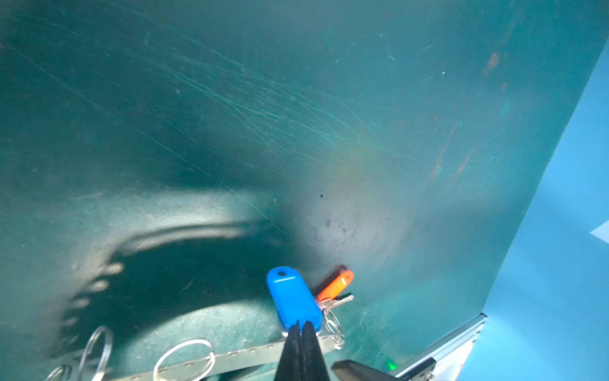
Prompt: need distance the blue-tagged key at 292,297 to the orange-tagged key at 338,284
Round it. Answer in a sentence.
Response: The distance from the blue-tagged key at 292,297 to the orange-tagged key at 338,284 is 4 in.

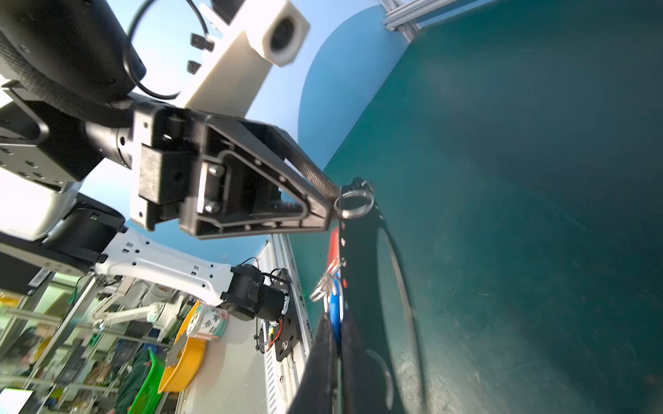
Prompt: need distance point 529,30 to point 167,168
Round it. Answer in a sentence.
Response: The distance from point 529,30 to point 167,168 is 21 in.

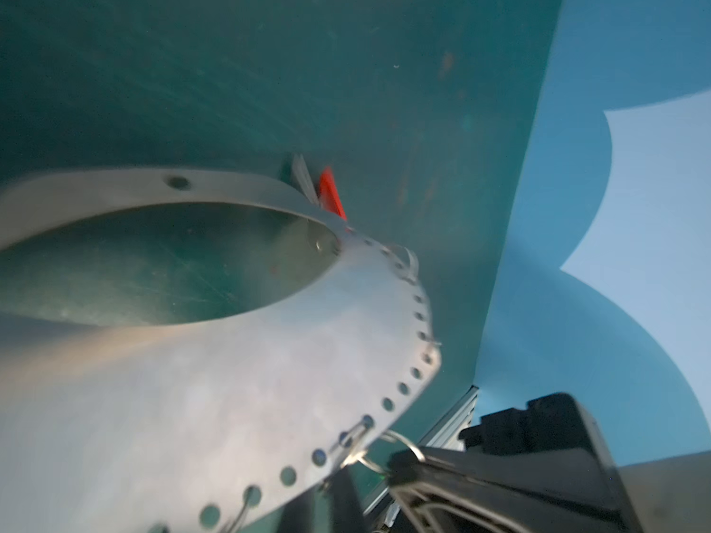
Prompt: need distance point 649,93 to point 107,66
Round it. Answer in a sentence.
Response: The distance from point 649,93 to point 107,66 is 23 in.

